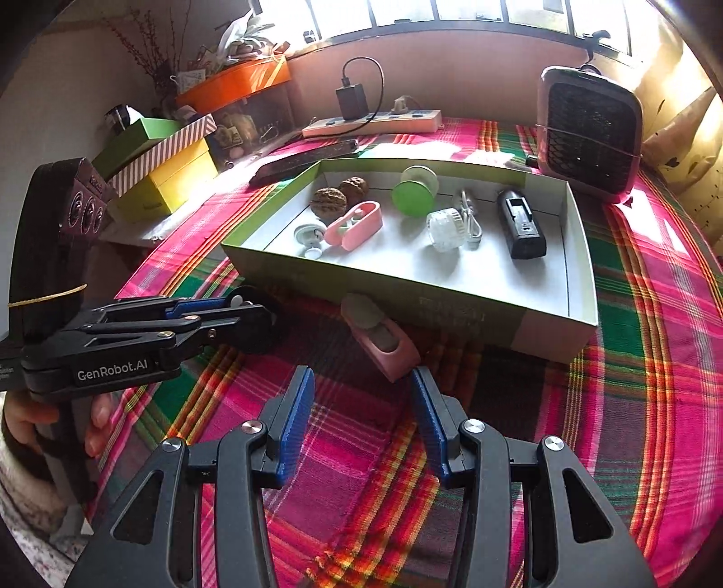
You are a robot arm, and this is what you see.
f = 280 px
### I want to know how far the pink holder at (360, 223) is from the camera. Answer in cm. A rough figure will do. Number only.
20

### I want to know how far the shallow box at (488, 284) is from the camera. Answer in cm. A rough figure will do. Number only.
16

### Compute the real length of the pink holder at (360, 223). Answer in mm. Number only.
47

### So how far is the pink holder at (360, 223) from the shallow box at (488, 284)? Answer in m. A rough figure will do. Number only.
0.10

